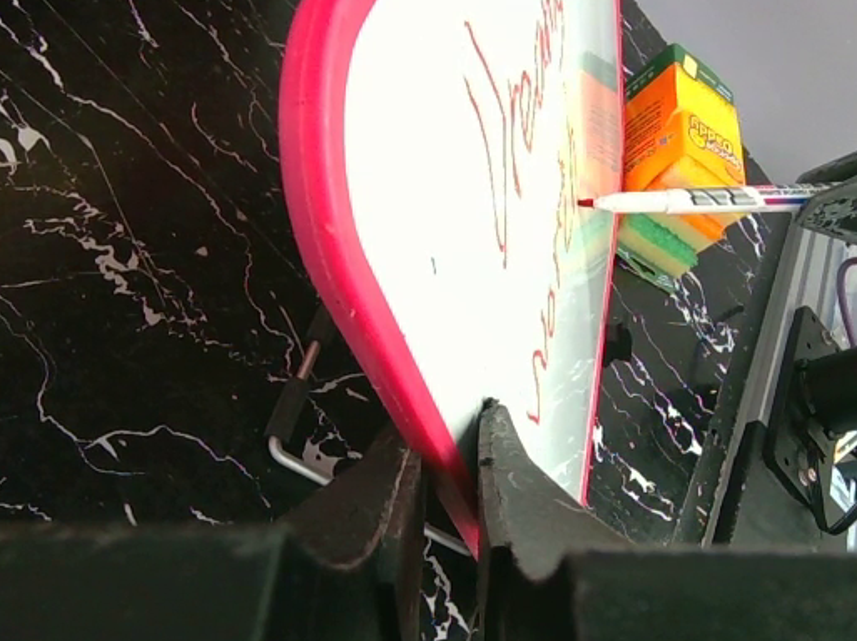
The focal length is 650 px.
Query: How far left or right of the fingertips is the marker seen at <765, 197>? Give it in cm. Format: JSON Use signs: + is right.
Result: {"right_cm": 12.1}
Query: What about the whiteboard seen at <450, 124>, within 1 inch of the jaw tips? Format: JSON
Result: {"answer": false}
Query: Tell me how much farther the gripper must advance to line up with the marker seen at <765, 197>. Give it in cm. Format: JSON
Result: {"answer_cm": 12.1}
